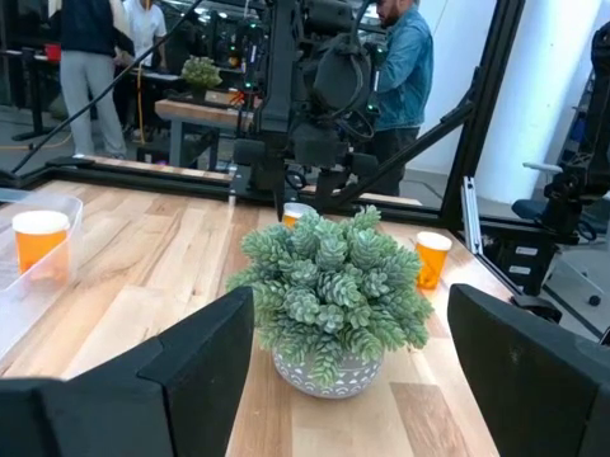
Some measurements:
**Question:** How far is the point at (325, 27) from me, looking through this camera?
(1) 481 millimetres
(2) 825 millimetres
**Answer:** 1

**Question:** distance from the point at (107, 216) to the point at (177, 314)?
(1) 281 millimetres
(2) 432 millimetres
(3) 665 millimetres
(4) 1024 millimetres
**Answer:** 1

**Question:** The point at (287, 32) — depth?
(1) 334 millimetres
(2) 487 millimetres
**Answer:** 2

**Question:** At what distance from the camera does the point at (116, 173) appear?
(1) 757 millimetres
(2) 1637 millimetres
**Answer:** 1

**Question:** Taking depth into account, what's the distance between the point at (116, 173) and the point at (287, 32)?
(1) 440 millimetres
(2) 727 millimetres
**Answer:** 1

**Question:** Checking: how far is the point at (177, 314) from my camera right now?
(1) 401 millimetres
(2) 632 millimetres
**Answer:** 1

